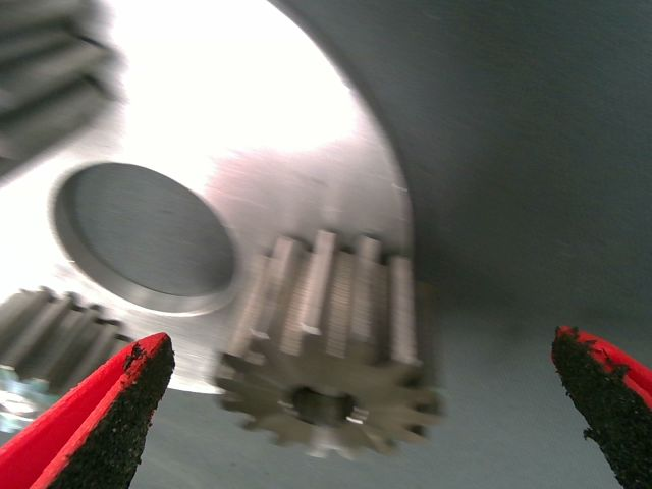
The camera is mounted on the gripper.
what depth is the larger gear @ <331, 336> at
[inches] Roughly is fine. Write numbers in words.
Three inches.
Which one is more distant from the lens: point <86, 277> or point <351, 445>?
Point <86, 277>.
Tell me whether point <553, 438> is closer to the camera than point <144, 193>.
No.
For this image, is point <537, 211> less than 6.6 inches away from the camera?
Yes.
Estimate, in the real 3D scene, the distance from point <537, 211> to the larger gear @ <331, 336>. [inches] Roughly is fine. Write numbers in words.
Two inches.
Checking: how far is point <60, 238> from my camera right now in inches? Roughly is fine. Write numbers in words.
Four inches.
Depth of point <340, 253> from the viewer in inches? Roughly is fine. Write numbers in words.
Four inches.
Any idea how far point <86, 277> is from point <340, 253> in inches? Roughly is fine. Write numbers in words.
Three inches.
